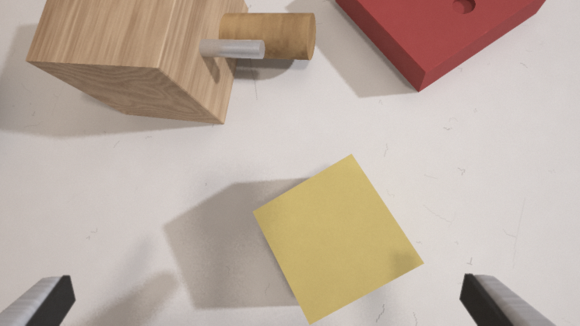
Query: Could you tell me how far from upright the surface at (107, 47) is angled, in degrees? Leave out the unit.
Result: 90
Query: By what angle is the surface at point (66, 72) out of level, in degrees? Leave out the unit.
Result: 90
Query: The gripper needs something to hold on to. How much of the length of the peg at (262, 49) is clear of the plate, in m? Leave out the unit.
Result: 0.03
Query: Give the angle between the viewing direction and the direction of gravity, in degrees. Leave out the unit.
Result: 16
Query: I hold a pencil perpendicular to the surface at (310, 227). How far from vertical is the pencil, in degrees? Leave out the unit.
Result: 0
